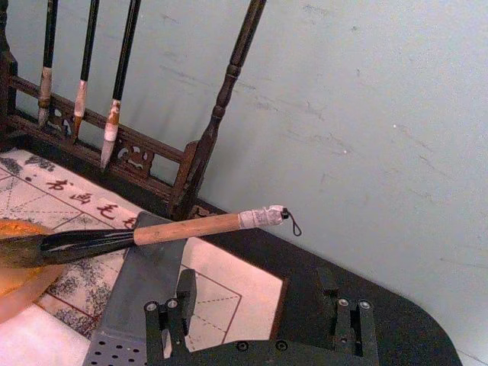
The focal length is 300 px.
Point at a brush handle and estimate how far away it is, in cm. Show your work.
Position in the image: (270, 216)
Edge pixels: (133, 236), (283, 213)
Size in pixels = √((283 − 133)² + (236 − 213)²) = 152 px
True size ≈ 11.3 cm
Depth = focal length × true size / size in pixels = 300 × 11.3 / 152 = 22.3 cm
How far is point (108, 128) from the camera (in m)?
0.306
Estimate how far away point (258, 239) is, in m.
0.421
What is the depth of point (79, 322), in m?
0.233
